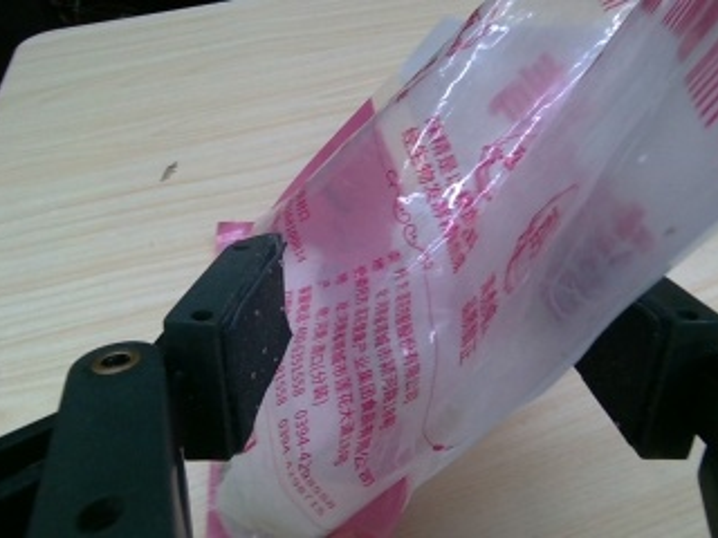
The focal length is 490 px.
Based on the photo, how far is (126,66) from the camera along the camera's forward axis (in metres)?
0.352

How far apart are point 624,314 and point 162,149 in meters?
0.269

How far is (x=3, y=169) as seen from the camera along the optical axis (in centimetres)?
28.4

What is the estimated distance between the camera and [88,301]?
217 millimetres

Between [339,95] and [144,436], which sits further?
[339,95]

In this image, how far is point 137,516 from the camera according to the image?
4.9cm

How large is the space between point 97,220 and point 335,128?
13.4cm

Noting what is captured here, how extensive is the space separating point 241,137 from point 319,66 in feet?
0.288

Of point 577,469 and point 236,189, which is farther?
point 236,189

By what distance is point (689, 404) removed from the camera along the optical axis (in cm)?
7.2

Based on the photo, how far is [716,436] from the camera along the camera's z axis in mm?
66

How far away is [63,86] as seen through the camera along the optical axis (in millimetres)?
339

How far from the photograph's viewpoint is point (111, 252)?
235 mm

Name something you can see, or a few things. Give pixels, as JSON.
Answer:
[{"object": "bag", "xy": [499, 225]}]

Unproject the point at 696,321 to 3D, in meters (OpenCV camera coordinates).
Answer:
(0.049, 0.008, 0.067)

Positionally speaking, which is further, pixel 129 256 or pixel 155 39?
pixel 155 39

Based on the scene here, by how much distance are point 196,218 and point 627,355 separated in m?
0.211

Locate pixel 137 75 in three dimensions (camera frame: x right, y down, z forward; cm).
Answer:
(-15.0, -13.3, 34.1)
